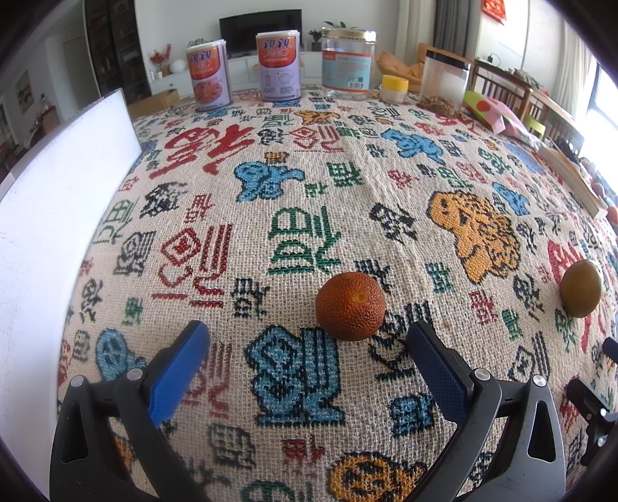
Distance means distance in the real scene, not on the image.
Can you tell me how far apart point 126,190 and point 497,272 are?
338 millimetres

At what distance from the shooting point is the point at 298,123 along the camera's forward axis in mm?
254

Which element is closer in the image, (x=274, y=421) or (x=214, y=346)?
(x=274, y=421)

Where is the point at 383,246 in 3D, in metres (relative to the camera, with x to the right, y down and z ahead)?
(0.047, -0.005, 0.141)

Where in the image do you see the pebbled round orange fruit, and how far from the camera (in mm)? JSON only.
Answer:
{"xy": [350, 306], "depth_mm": 94}

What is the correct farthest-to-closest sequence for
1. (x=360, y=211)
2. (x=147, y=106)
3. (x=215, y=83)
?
1. (x=147, y=106)
2. (x=215, y=83)
3. (x=360, y=211)

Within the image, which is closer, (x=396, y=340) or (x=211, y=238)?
(x=396, y=340)

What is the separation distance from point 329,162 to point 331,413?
189 millimetres

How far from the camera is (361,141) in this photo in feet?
0.727

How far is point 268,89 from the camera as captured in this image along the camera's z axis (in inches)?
11.58

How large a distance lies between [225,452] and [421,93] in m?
0.521

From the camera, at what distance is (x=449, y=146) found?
235 millimetres

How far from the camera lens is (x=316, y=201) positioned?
0.167 meters

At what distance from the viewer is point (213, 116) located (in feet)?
0.941

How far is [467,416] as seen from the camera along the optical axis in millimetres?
45

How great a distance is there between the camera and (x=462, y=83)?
0.871 ft

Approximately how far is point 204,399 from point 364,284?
0.092 meters

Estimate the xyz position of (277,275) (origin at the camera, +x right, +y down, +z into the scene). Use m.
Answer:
(-0.016, 0.011, 0.131)
